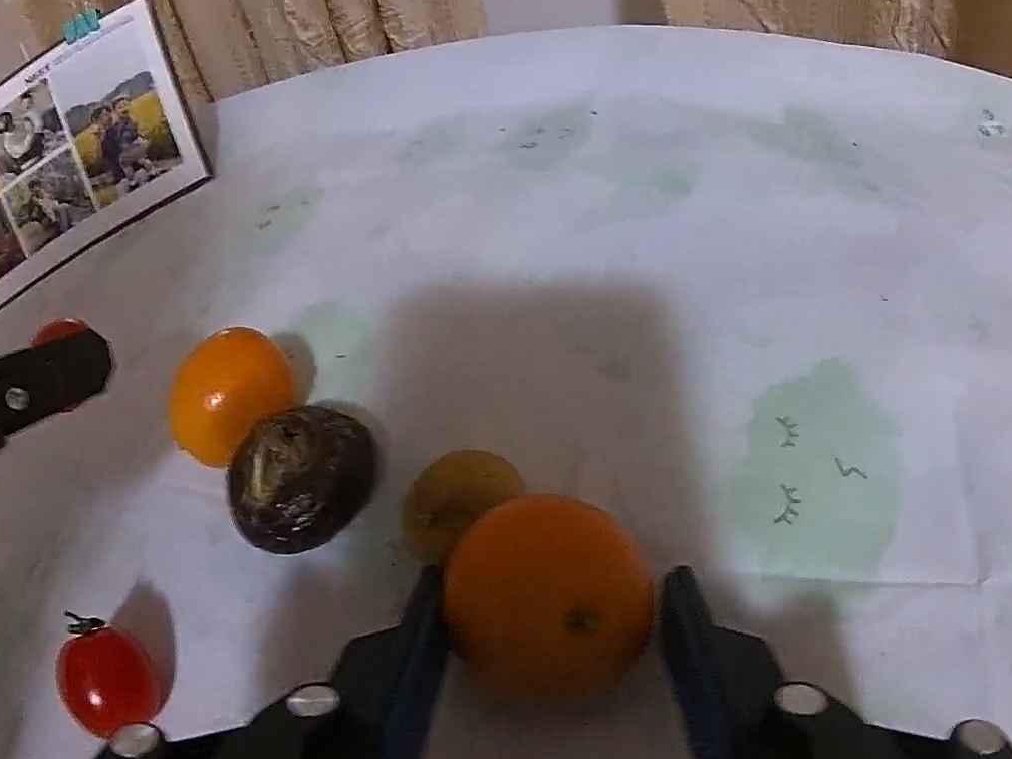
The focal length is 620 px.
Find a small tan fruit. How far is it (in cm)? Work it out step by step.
Location: (455, 490)
Edges: (405, 540), (501, 456)
Size in the image = √((501 − 405)² + (540 − 456)²) = 128 px
True size ≈ 2.8 cm
Distance from the camera = focal length × true size ÷ size in the image = 620 × 2.8 ÷ 128 = 13.6 cm
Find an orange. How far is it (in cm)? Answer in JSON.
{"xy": [549, 589], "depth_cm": 9.9}
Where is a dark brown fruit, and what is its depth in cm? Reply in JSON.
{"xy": [304, 472], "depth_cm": 13.9}
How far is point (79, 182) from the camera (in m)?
0.292
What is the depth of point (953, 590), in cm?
11.5
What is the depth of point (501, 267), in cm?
20.9
